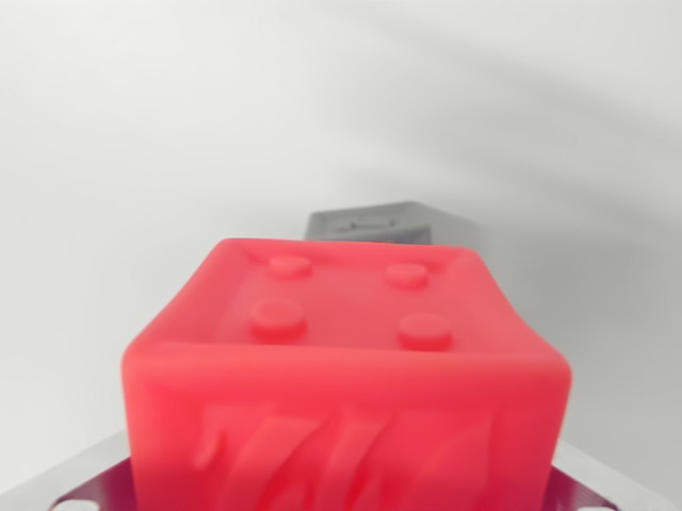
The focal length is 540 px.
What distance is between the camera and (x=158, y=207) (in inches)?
10.73

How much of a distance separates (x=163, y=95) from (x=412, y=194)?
12.9 cm

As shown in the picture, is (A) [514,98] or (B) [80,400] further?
(B) [80,400]

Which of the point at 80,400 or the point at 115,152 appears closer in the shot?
the point at 115,152

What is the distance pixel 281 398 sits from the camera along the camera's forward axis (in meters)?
0.07

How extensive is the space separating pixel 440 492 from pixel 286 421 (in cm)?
2.4

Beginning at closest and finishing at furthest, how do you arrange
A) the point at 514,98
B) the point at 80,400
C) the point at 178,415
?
1. the point at 178,415
2. the point at 514,98
3. the point at 80,400

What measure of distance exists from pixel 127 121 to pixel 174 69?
0.112ft

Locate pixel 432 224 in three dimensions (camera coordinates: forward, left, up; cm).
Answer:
(27.6, -4.2, 1.7)

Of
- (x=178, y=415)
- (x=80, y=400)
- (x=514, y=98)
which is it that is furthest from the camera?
(x=80, y=400)

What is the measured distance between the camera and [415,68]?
255 mm

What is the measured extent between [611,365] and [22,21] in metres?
0.34

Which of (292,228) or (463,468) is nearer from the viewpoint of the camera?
(463,468)

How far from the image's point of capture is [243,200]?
0.27 metres

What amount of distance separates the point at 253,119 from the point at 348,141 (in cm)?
4.7

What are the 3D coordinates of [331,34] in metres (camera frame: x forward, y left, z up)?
(0.250, 0.008, 0.103)

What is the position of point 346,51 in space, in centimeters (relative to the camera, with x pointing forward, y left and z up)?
(25.3, 0.1, 9.6)

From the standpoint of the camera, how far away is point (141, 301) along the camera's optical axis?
287 mm

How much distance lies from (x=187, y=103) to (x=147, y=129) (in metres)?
0.02

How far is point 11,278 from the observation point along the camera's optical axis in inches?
11.14

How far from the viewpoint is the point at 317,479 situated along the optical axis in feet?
0.24

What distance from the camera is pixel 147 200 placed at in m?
0.27

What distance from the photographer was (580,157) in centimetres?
26.7
